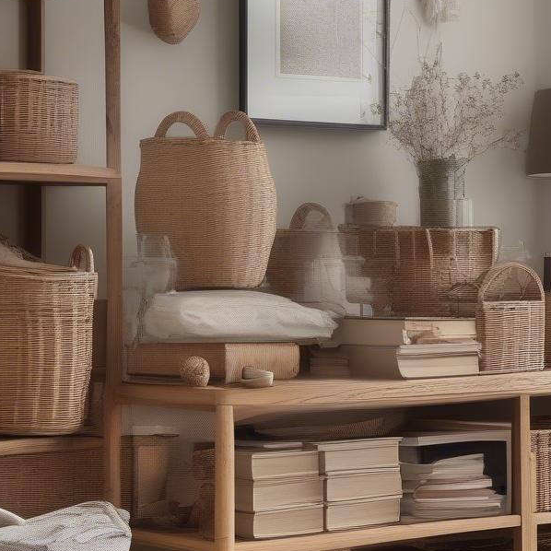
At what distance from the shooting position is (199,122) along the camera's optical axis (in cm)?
330

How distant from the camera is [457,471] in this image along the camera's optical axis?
340 centimetres

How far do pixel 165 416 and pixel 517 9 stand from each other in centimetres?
175

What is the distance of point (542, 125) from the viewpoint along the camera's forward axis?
4.03m

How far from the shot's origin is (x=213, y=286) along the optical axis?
10.7ft

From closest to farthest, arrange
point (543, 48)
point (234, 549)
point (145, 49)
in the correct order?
point (234, 549) < point (145, 49) < point (543, 48)

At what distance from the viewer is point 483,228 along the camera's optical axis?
141 inches

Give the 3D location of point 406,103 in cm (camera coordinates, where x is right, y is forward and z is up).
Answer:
(35, 389, 46)

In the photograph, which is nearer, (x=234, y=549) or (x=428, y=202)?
(x=234, y=549)

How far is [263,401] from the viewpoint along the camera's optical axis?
3016 millimetres

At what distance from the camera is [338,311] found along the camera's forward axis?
11.2 feet

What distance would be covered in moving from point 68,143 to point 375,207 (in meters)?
0.88

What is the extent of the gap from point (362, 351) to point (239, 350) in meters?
0.34

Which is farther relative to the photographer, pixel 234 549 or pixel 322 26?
pixel 322 26

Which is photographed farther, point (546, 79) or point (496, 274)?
point (546, 79)

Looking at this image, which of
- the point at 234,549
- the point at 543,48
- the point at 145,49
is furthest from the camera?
the point at 543,48

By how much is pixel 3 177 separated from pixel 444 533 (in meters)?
1.29

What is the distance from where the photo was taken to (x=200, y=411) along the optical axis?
10.2 ft

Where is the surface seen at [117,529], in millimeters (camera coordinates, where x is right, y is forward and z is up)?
(-308, 2810, -494)

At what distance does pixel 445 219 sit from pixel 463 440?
0.60 m

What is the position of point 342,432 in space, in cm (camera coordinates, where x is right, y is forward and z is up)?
(15, 334, -36)

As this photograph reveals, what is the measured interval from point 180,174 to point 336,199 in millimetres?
715

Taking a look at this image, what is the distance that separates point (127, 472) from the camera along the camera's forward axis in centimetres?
328
